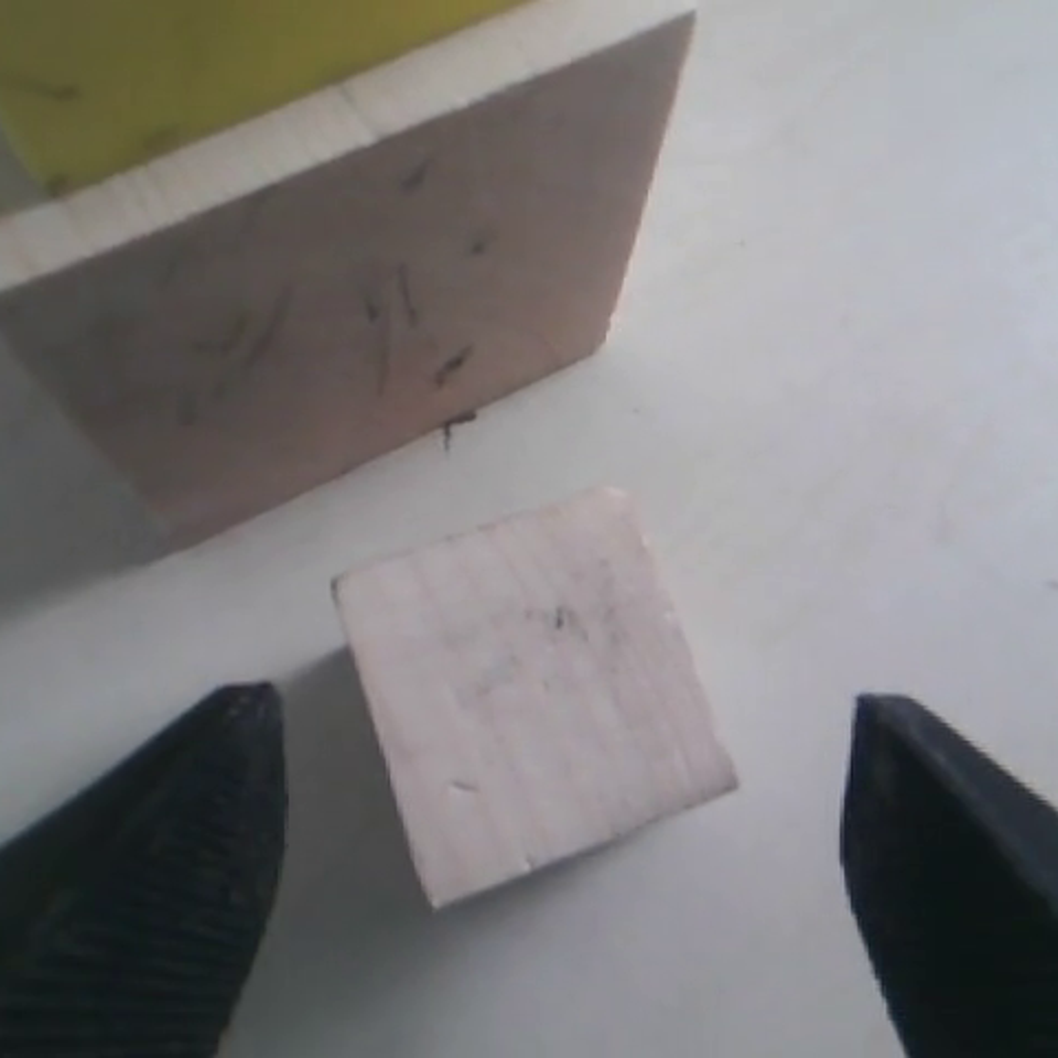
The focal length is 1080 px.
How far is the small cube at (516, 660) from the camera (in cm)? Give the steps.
Actual span ≈ 3.9 cm
Opposite edges: (469, 533), (587, 850)
Apparent span = √((587 - 469)² + (850 - 533)²) = 338 px
Depth = focal length · actual span / apparent span = 1080 · 3.9 / 338 = 12.5 cm
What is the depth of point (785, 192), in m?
0.20
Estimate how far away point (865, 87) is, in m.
0.21
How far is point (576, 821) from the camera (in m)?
0.12
